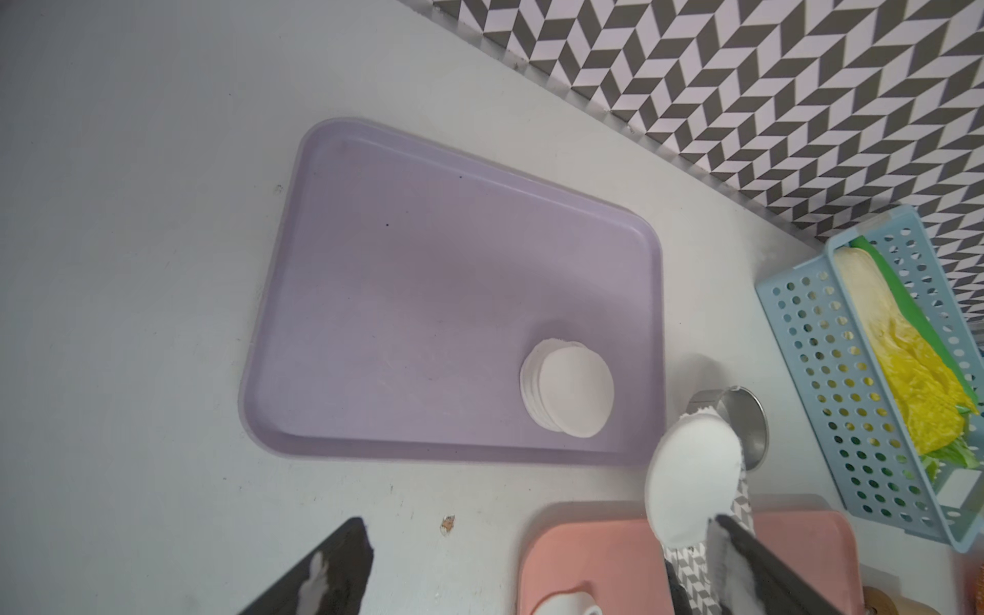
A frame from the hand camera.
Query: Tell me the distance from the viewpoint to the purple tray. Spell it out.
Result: two hundred eighty-one millimetres
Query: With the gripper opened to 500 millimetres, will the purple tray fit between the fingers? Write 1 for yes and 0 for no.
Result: 1
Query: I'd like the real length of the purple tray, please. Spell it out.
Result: three hundred fifty-seven millimetres
